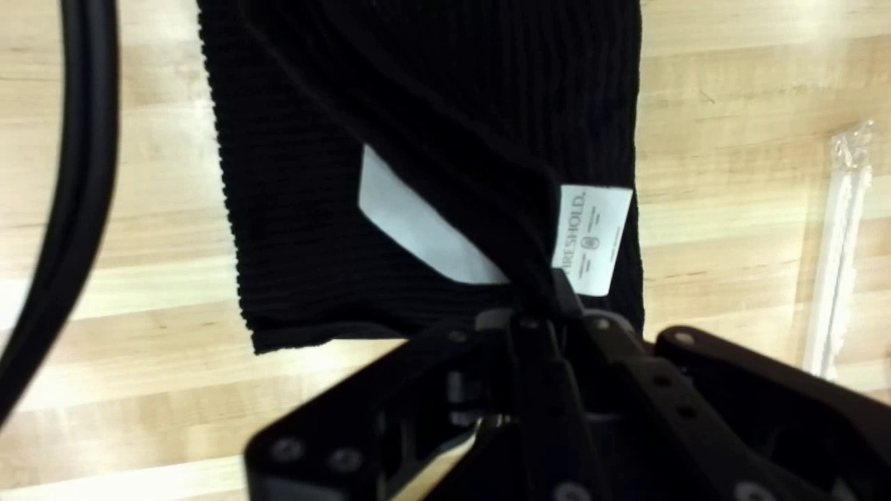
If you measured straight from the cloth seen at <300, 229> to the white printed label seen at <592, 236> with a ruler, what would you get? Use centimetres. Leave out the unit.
13.9
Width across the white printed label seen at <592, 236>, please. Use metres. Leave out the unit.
0.021
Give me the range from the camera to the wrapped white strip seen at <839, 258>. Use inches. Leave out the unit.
12.1
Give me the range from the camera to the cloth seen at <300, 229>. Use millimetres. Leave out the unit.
243
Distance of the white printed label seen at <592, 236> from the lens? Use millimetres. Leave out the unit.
171
